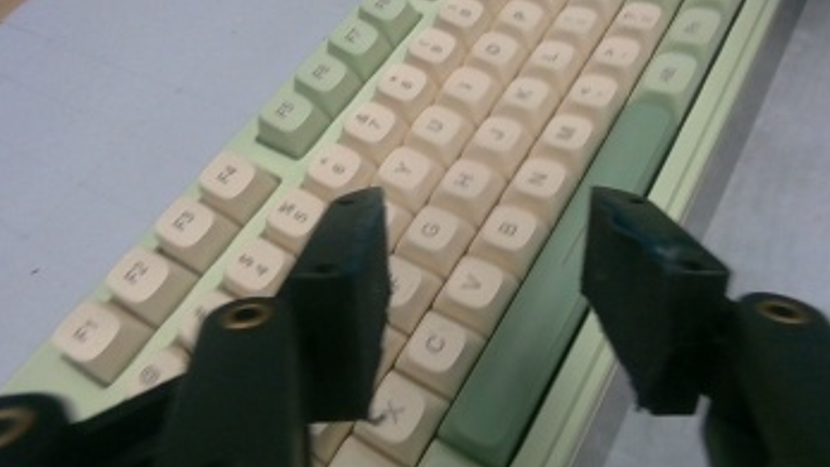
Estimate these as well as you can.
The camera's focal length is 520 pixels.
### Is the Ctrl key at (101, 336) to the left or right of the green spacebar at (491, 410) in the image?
left

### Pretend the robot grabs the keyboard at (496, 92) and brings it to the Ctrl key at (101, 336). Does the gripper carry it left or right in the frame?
left

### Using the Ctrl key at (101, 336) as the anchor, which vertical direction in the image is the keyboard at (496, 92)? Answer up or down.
up

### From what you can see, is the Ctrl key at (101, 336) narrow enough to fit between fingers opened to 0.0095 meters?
no

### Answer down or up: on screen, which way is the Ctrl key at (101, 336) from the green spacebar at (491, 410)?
up

